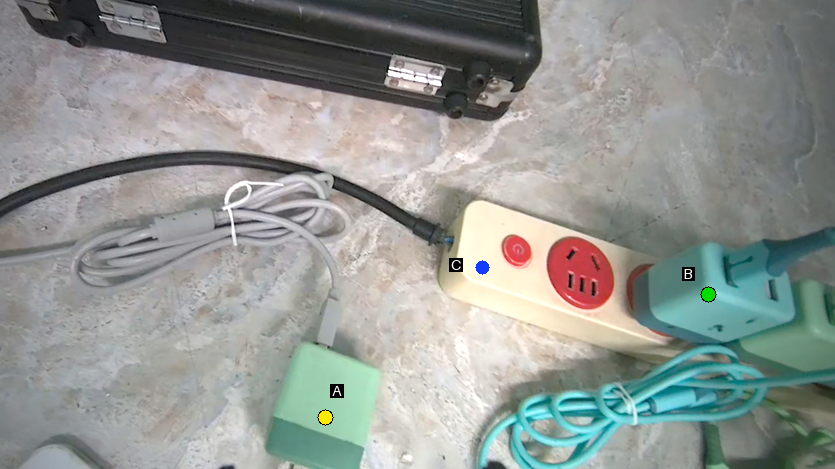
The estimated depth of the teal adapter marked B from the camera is 0.188 meters.
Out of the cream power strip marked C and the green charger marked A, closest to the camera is the green charger.
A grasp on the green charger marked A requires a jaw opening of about 0.042 meters.
